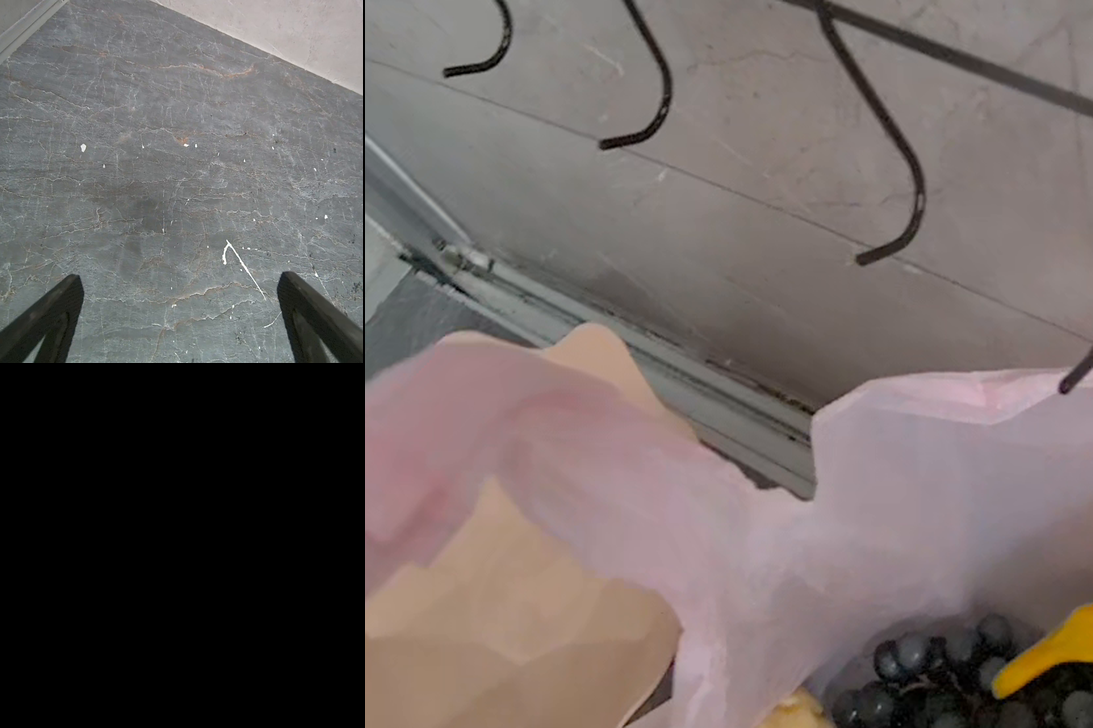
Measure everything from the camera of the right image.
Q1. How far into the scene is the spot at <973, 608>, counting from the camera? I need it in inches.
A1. Estimated at 16.5 in.

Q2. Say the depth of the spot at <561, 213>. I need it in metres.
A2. The spot at <561, 213> sits about 0.545 m away.

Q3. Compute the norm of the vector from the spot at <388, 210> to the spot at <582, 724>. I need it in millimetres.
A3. The distance is about 392 mm.

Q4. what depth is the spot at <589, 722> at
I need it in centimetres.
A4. Roughly 46.5 cm.

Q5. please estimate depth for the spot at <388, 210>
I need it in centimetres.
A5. The depth is 68.7 cm.

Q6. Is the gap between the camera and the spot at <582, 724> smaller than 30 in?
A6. Yes

